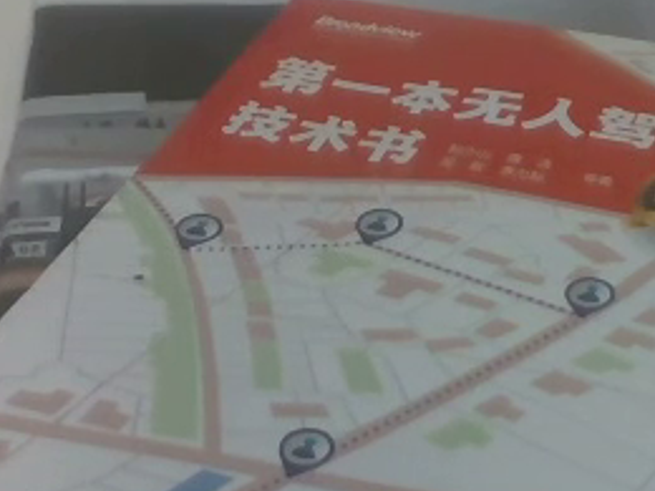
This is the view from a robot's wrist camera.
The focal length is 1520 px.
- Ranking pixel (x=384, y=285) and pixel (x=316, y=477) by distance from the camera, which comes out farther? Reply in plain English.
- My answer is pixel (x=384, y=285).
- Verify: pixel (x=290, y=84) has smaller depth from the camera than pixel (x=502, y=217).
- No.
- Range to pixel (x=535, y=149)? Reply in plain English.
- It's roughly 34.8 cm from the lens.
